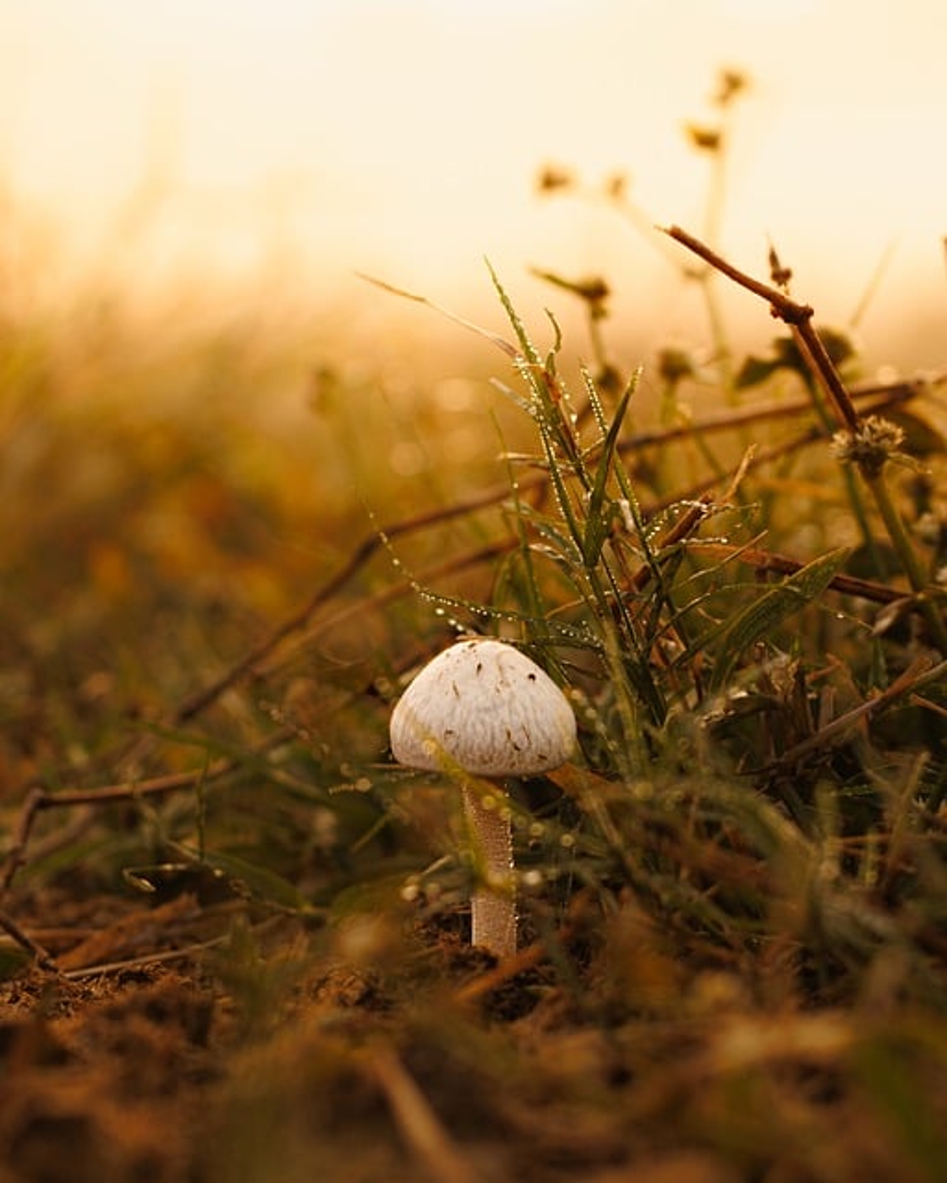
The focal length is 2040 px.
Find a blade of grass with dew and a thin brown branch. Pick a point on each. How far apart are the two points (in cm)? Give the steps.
Blade of grass with dew: pixel (774, 610), depth ≈ 45.3 cm
Thin brown branch: pixel (796, 566), depth ≈ 47.5 cm
Offset across the image ≈ 1.3 cm
Depth offset = 47.5 - 45.3 = 2.2 cm
Straight-line distance = sqrt(offset across the image^2 + depth offset^2) = sqrt(1.3^2 + 2.2^2) = 2.6 cm
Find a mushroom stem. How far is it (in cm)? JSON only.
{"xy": [492, 873], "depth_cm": 43.6}
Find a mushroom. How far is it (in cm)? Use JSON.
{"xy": [483, 745], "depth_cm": 41.9}
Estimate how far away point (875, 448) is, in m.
0.427
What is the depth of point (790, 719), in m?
0.455
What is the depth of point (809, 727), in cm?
45.5
